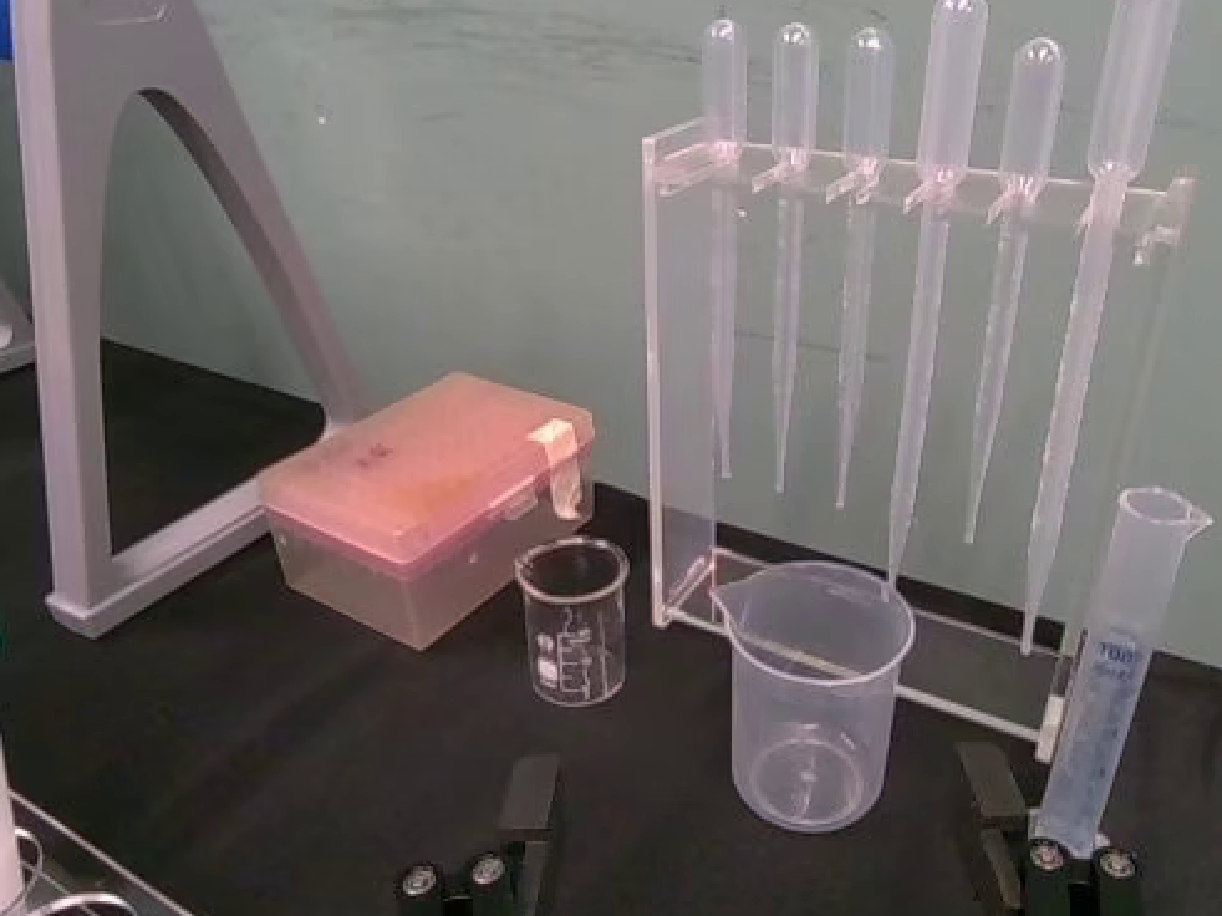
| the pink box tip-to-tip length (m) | 0.139 |
